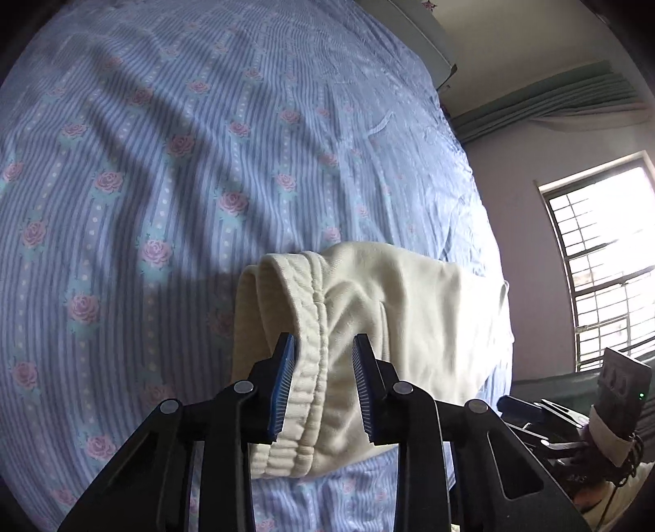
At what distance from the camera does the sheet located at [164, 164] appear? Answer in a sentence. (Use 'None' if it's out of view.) That's 14.3 cm.
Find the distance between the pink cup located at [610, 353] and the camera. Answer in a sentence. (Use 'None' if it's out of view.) None
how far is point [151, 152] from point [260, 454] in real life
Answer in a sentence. The distance is about 21.6 cm.
